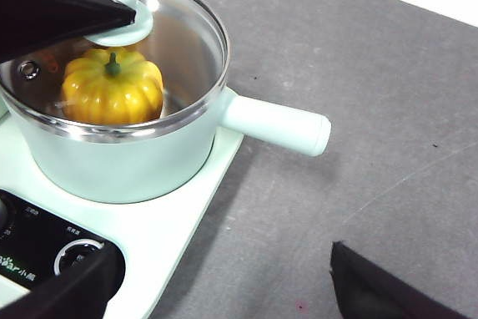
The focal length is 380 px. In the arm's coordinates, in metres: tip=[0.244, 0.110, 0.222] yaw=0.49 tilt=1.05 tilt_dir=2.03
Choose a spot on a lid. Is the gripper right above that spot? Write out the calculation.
Lid: pixel (187, 45)
Where the gripper would land: below the picture
Error right in the picture ≈ -0.025 m
Error up in the picture ≈ 0.206 m
Picture right, in the arm's axes = (cos(yaw), sin(yaw)) = (cos(0.49), sin(0.49)) = (0.882, 0.471)
Picture up, in the arm's axes = (-sin(yaw), cos(yaw)) = (-0.471, 0.882)
Move = error right × picture right + error up × picture up = -0.025 × (0.882, 0.471) + 0.206 × (-0.471, 0.882) = (-0.119, 0.170) m
Goal = tip + move = (0.244, 0.110) + (-0.119, 0.170) = (0.125, 0.280) m
Length of the move = √((-0.119)² + 0.170²) = 0.208 m
Lined up (within 0.02 m)? 0.208 ≥ 0.02, so no
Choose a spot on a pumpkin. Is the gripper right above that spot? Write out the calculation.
Pumpkin: pixel (113, 92)
Where the gripper would land: below the picture
Error right in the picture ≈ -0.077 m
Error up in the picture ≈ 0.164 m
Picture right, in the arm's axes = (cos(yaw), sin(yaw)) = (cos(0.49), sin(0.49)) = (0.882, 0.471)
Picture up, in the arm's axes = (-sin(yaw), cos(yaw)) = (-0.471, 0.882)
Move = error right × picture right + error up × picture up = -0.077 × (0.882, 0.471) + 0.164 × (-0.471, 0.882) = (-0.145, 0.108) m
Goal = tip + move = (0.244, 0.110) + (-0.145, 0.108) = (0.099, 0.218) m
Length of the move = √((-0.145)² + 0.108²) = 0.181 m
Lined up (within 0.02 m)? 0.181 ≥ 0.02, so no
